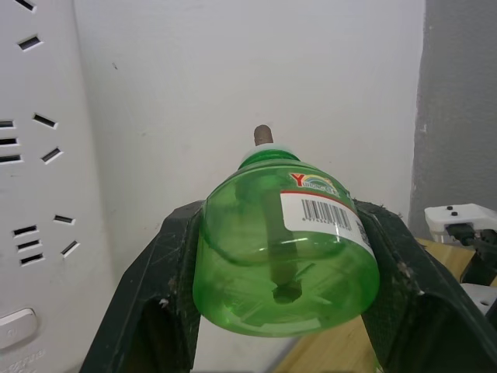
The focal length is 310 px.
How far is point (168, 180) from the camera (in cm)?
19.8
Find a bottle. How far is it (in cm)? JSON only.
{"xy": [287, 267], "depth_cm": 6.4}
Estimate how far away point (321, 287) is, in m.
0.07
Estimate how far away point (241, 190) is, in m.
0.08
